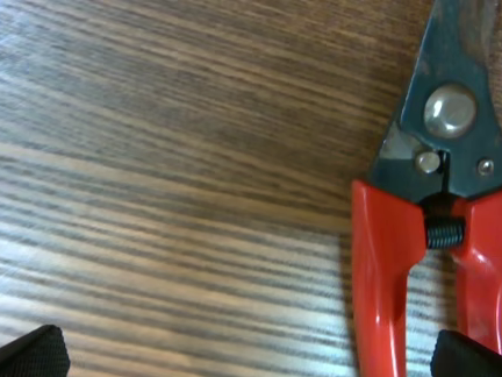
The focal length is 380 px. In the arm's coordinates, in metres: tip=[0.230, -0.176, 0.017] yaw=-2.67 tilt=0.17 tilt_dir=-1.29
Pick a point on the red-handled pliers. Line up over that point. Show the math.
Red-handled pliers: at (444, 157)
Going straight down, the gripper lands at: (245, 288)
Offset right in the picture ≈ 0.054 m
Offset up in the picture ≈ 0.046 m
Picture right, in the arm's axes = (cos(yaw), sin(yaw)) = (cos(-2.67), sin(-2.67)) = (-0.891, -0.454)
Picture up, in the arm's axes = (-sin(yaw), cos(yaw)) = (0.454, -0.891)
Move = offset right × picture right + offset up × picture up = 0.054 × (-0.891, -0.454) + 0.046 × (0.454, -0.891) = (-0.027, -0.066) m
Target = tip + move = (0.230, -0.176) + (-0.027, -0.066) = (0.203, -0.242) m
Distance to move = √((-0.027)² + (-0.066)²) = 0.071 m
Lined up before moving (within 0.02 m)? 0.071 ≥ 0.02, so no
